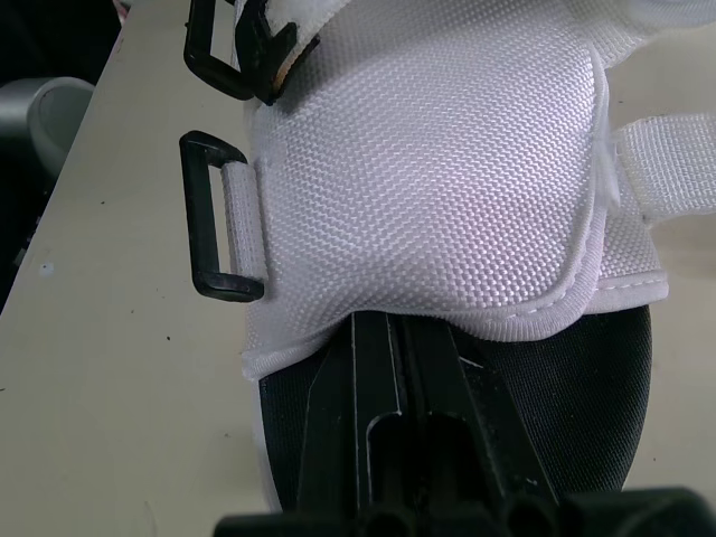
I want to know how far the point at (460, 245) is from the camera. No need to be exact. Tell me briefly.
It's 3 inches away.
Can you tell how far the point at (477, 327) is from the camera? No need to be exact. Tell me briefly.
I'd say 3 inches.
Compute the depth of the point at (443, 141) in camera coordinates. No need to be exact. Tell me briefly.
3 inches, roughly.
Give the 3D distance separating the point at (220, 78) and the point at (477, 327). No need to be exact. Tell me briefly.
Best guess: 3 inches.
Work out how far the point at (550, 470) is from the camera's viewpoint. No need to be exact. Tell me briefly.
About 4 inches from the camera.
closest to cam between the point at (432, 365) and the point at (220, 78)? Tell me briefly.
the point at (432, 365)
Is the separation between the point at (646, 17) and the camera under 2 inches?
Nope
